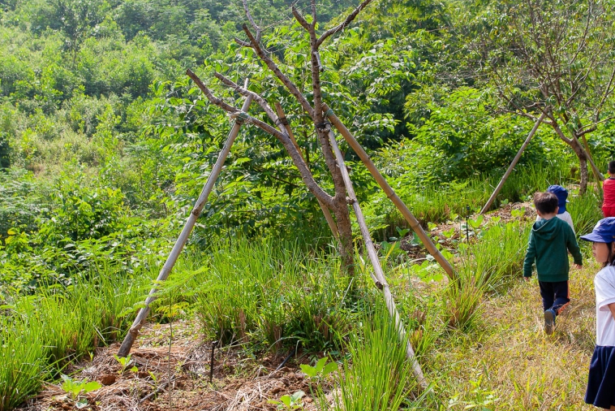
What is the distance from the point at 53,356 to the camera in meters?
4.42

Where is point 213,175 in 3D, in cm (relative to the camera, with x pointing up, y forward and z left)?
(25, 487, 72)

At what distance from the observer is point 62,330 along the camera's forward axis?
4.46 metres

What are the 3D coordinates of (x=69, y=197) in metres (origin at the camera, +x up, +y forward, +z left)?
(0.18, 11.24, 4.14)

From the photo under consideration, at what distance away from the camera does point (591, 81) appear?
8537 millimetres

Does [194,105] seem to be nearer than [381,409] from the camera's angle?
No

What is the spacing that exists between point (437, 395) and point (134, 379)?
193cm

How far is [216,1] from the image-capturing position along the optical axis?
119 feet

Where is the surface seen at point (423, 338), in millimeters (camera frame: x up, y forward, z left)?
(-854, 4001, -768)

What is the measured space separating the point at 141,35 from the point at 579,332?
33962mm

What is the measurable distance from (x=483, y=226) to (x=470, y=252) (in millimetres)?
2056

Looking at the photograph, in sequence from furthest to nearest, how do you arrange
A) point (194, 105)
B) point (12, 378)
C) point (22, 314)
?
point (194, 105), point (22, 314), point (12, 378)

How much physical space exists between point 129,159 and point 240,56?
15507 mm

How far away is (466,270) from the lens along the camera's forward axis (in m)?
5.15

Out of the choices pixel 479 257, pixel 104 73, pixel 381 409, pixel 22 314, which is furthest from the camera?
pixel 104 73

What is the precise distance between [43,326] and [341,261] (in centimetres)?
215

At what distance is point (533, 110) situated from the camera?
10527 mm

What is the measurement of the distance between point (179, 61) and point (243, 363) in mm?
27154

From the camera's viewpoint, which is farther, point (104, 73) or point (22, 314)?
point (104, 73)

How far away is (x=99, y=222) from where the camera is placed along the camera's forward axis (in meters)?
11.0

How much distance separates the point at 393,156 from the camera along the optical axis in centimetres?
1017

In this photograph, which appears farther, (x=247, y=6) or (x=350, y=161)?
(x=350, y=161)

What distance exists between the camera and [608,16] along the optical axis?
855cm
